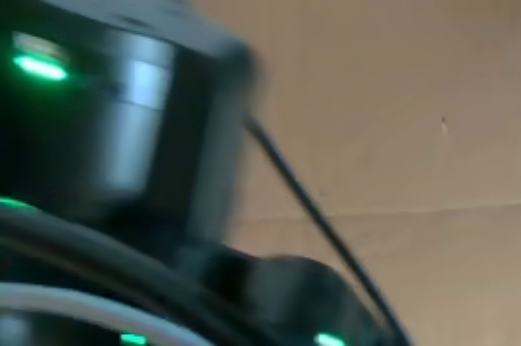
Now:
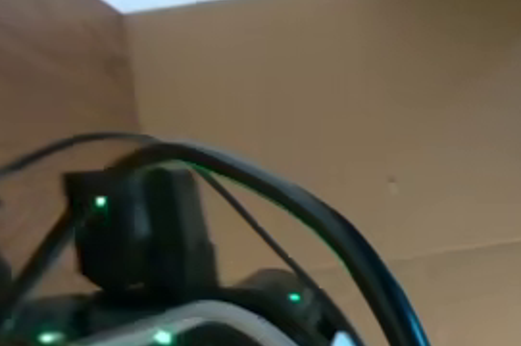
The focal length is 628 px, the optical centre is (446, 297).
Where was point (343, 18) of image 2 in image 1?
out of view
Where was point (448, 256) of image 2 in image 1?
[499, 211]
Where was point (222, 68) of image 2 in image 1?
out of view
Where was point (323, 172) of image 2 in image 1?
[367, 105]
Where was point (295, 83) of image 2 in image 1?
[341, 2]
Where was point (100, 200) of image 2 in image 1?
moved
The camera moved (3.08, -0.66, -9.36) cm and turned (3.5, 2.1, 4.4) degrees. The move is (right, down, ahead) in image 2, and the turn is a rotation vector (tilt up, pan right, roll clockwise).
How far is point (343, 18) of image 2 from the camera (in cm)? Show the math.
Match in image 1: out of view, so can't triangulate
Depth by eye ~ 91.9 cm
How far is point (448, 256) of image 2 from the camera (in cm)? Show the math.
Match in image 1: (499, 211)
Lens distortion: small
With the camera's turn undone = (499, 211) rotated by (-3.5, -2.1, -4.4) degrees = (470, 247)
Disparity in x = 470 - 448 = 22 px
Pixels from centre = 470 - 446 = 24 px
Depth = (focal length * move right - pixels from centre * move ahead) / disparity = (628 * 3.08 - 24 * (-9.36)) / 22 = (1934.24 - (-224.64)) / 22 = 2158.88 / 22 = 98.1 cm
